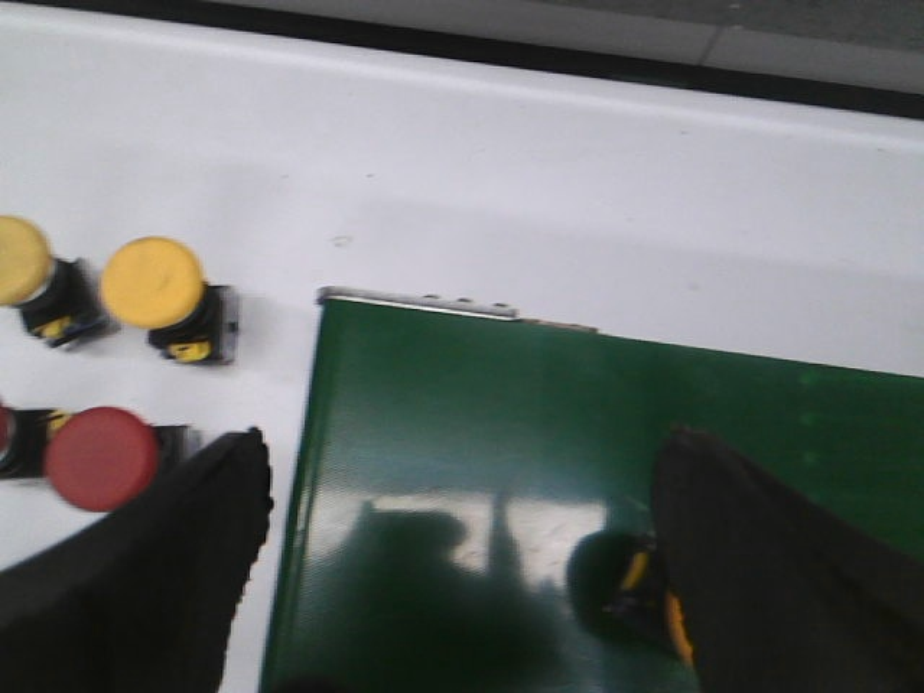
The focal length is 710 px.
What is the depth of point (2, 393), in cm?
32.9
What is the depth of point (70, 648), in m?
0.065
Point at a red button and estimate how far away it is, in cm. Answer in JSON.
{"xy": [101, 458], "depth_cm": 25.2}
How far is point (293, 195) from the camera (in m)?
0.364
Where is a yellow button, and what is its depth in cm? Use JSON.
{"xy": [152, 285], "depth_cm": 27.1}
